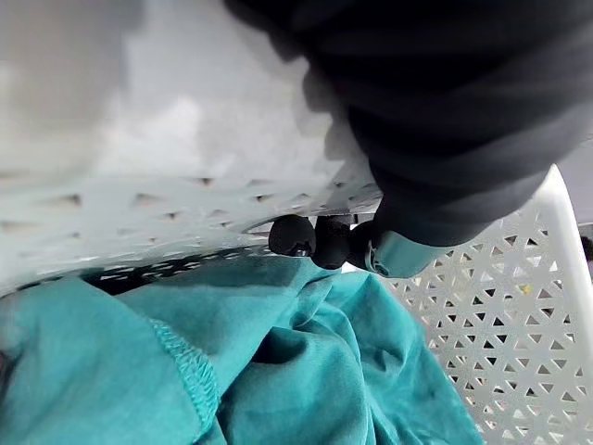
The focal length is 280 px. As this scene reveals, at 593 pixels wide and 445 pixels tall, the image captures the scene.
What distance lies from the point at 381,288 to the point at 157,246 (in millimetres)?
110

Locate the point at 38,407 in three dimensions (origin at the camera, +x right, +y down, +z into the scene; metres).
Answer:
(-0.065, 0.043, 0.068)

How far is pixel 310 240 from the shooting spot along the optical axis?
91 millimetres

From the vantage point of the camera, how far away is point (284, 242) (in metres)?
0.090

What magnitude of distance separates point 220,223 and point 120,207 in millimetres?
33

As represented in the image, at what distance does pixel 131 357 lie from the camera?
7.6cm

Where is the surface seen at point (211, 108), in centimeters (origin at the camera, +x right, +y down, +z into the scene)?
(-1.4, -1.9, 4.4)

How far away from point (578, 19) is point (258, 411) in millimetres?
118

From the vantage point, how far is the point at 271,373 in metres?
0.099

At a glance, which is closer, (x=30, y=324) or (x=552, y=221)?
(x=30, y=324)

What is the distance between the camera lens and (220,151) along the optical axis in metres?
0.050

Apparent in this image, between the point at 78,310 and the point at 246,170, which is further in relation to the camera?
the point at 78,310

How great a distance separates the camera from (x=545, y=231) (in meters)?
0.145

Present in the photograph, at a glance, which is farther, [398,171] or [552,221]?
[552,221]

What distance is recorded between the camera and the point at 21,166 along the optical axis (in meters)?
0.038

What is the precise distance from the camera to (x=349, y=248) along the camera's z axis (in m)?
0.111

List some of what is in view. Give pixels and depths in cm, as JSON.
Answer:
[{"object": "teal garment", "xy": [279, 371], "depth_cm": 9.9}]
